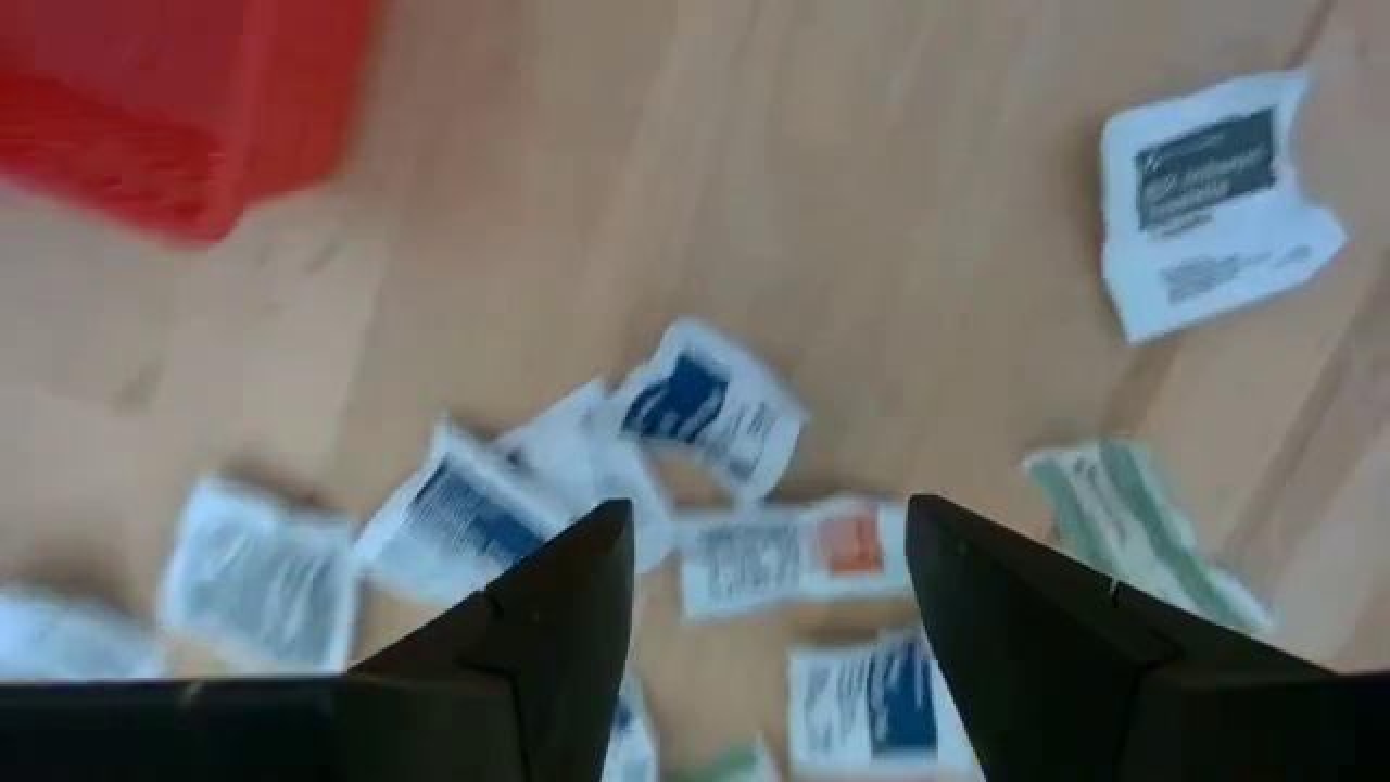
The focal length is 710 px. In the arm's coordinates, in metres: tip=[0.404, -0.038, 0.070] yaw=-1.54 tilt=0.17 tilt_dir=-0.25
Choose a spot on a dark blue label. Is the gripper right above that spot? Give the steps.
Dark blue label: at (678, 405)
Going straight down, the gripper lands at: (728, 423)
Error right in the image ≈ -0.013 m
Error up in the image ≈ 0.004 m
Image right, in the arm's axes = (cos(yaw), sin(yaw)) = (cos(-1.54), sin(-1.54)) = (0.031, -1.000)
Image up, in the arm's axes = (-sin(yaw), cos(yaw)) = (1.000, 0.031)
Move = error right * image right + error up * image up = -0.013 * (0.031, -1.000) + 0.004 * (1.000, 0.031) = (0.004, 0.013) m
Target = tip + move = (0.404, -0.038) + (0.004, 0.013) = (0.408, -0.025) m
Length of the move = sqrt(0.004^2 + 0.013^2) = 0.014 m
Lined up (within 0.02 m)? 0.014 < 0.02, so yes
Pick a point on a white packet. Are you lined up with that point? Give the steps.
White packet: at (1219, 235)
Going straight down, the gripper lands at: (728, 423)
Error right in the image ≈ 0.118 m
Error up in the image ≈ 0.045 m
Image right, in the arm's axes = (cos(yaw), sin(yaw)) = (cos(-1.54), sin(-1.54)) = (0.031, -1.000)
Image up, in the arm's axes = (-sin(yaw), cos(yaw)) = (1.000, 0.031)
Move = error right * image right + error up * image up = 0.118 * (0.031, -1.000) + 0.045 * (1.000, 0.031) = (0.049, -0.117) m
Target = tip + move = (0.404, -0.038) + (0.049, -0.117) = (0.453, -0.155) m
Length of the move = sqrt(0.049^2 + (-0.117)^2) = 0.127 m
Lined up (within 0.02 m)? 0.127 >= 0.02, so no
